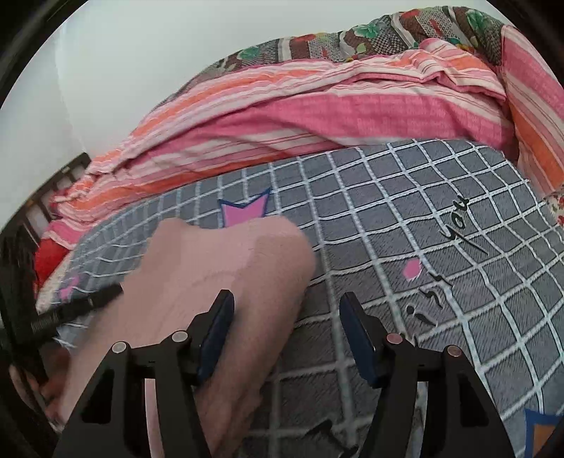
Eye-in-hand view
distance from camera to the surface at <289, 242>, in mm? 151mm, roughly.
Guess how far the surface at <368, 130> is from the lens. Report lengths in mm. It's 277mm away.
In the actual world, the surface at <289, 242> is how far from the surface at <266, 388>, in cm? It comes to 9.9cm.
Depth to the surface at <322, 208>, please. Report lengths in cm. I'd say 24.6cm.
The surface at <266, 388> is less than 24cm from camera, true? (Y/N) Y
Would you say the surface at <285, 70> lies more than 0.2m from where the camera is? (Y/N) Y
